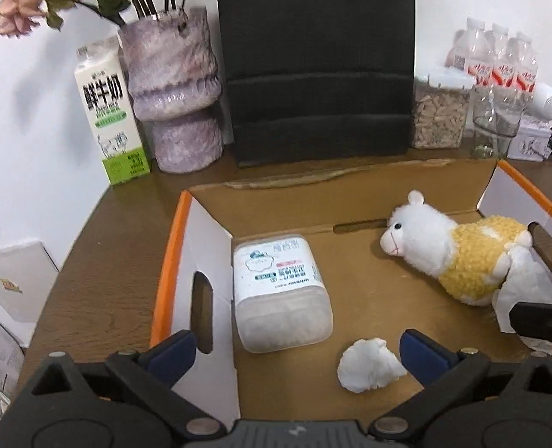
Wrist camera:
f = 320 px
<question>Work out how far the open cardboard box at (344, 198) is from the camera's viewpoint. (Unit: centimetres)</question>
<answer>It's about 30.7 cm away.</answer>
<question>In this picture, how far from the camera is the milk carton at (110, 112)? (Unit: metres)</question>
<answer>Approximately 0.418 m.</answer>
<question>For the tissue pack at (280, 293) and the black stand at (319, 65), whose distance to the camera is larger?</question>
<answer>That's the black stand.</answer>
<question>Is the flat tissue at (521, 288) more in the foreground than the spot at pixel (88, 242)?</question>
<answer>Yes.</answer>
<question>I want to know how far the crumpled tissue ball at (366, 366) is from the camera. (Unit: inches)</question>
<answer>Depth: 7.3 in.</answer>
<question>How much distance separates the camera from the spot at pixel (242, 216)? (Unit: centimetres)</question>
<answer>About 30.9 cm.</answer>
